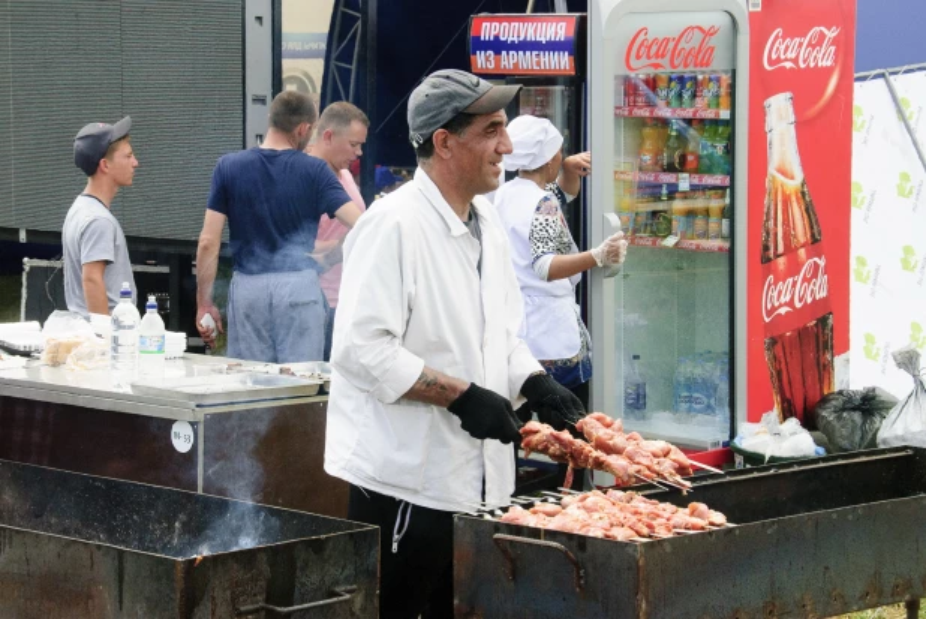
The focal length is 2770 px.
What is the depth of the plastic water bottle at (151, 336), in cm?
1191.8
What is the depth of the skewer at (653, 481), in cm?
871.1
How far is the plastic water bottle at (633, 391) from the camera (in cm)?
1526.3
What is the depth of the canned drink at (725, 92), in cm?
1486.9
